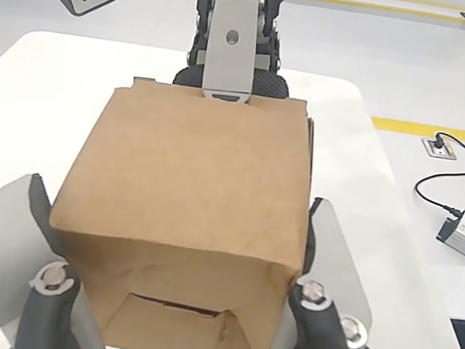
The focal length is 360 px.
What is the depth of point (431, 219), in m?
1.247
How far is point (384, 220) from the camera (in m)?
0.409
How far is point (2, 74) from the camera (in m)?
0.530
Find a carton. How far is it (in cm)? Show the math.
Position in the image: (187, 192)
Endpoints: (53, 205), (304, 240)
Span in pixels = sqrt((304 - 53)**2 + (240 - 205)**2) = 253 px
Real span ~ 7.3 cm
Depth = focal length * real span / span in pixels = 360 * 7.3 / 253 = 10.4 cm
